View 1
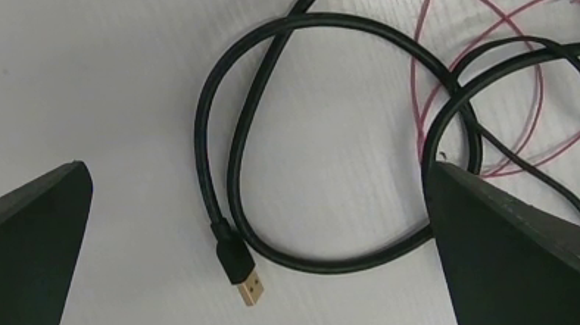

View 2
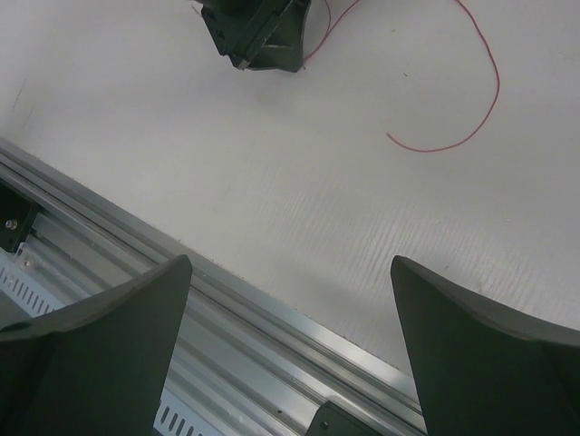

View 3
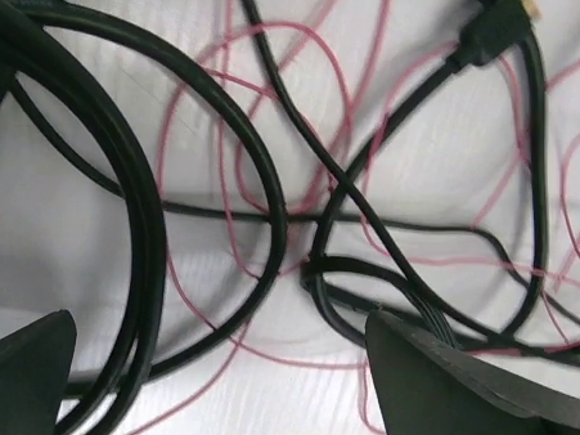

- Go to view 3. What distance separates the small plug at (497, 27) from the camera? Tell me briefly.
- Close to 153 millimetres.
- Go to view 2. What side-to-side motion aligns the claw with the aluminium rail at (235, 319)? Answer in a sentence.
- My estimate is 50 millimetres left.
